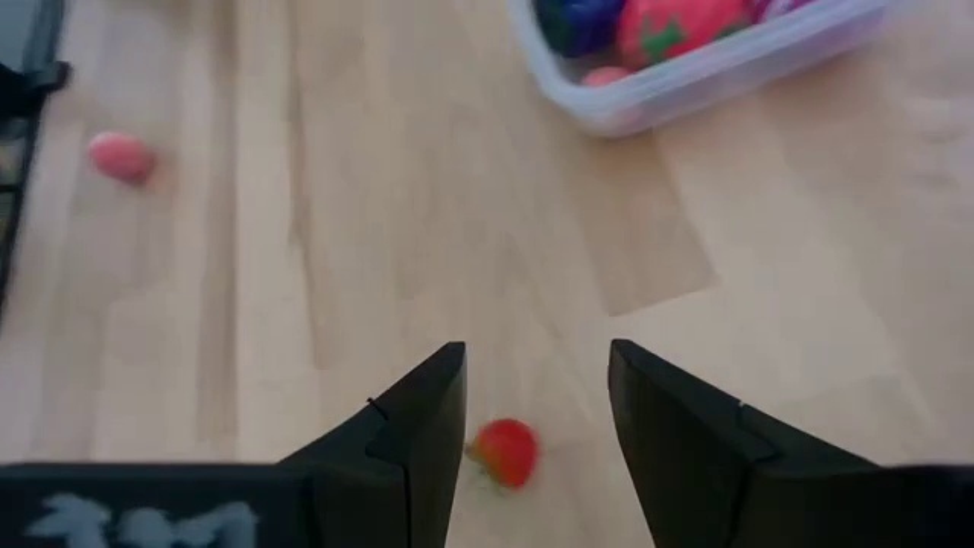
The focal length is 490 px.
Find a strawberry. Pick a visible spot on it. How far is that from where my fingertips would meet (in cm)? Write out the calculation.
Where the fingertips would meet: pixel (536, 361), depth ≈ 10.9 cm
Strawberry: pixel (502, 449), depth ≈ 19.0 cm
Forward = object depth - fingertip depth = 19.0 - 10.9 = 8.1 cm
Right of the fingertips ≈ -0.5 cm
Down from the fingertips ≈ 4.8 cm
Total distance = sqrt(forward^2 + right^2 + down^2) = sqrt(8.1^2 + (-0.5)^2 + 4.8^2) = 9.4 cm
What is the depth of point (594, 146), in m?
0.242
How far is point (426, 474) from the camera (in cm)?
6.9
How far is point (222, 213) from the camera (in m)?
0.300
